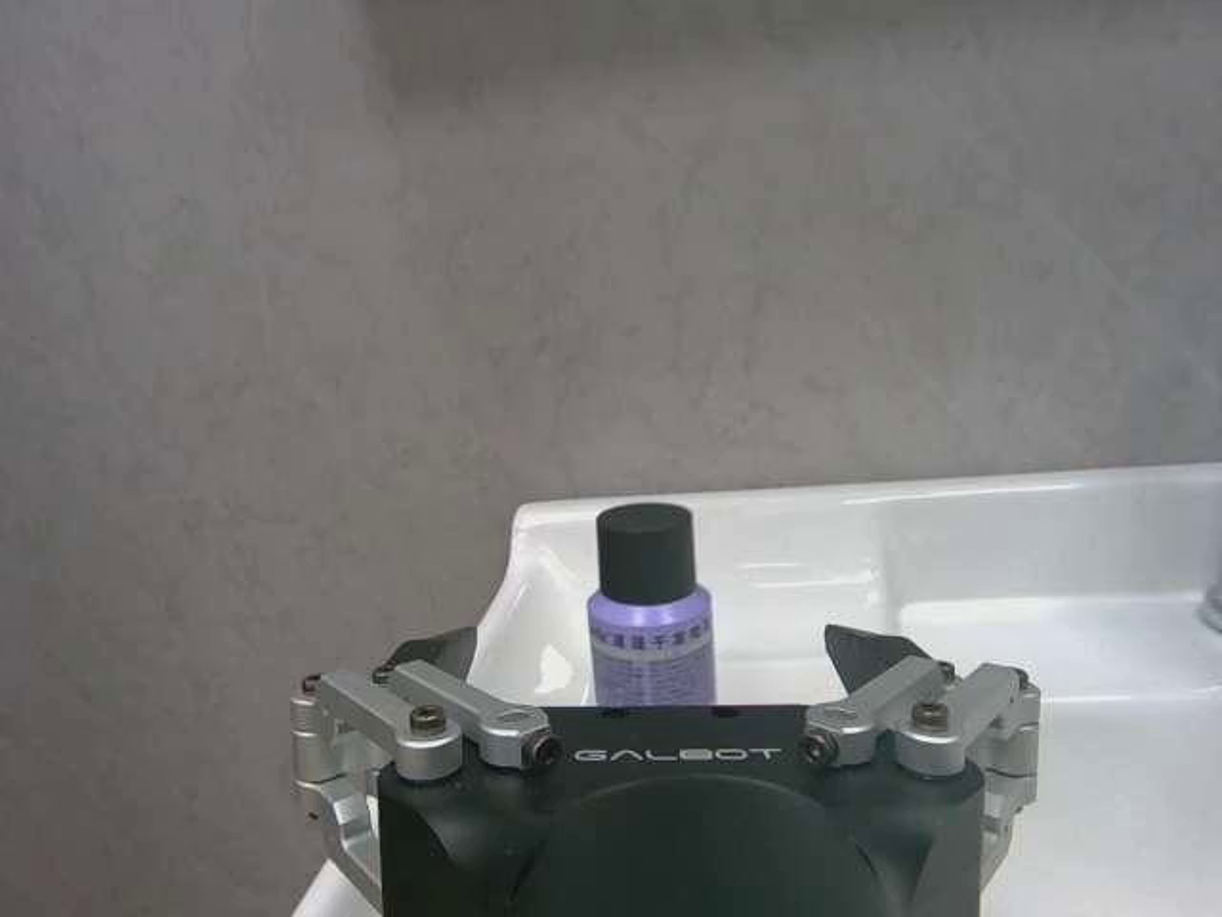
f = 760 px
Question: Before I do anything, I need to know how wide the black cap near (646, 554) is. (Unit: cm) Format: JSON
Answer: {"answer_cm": 3.0}

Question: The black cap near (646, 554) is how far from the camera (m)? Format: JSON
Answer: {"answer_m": 0.240}

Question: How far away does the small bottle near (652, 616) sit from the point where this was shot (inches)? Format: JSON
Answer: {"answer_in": 9.5}

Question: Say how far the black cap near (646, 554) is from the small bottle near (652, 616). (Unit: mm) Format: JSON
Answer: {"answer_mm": 20}

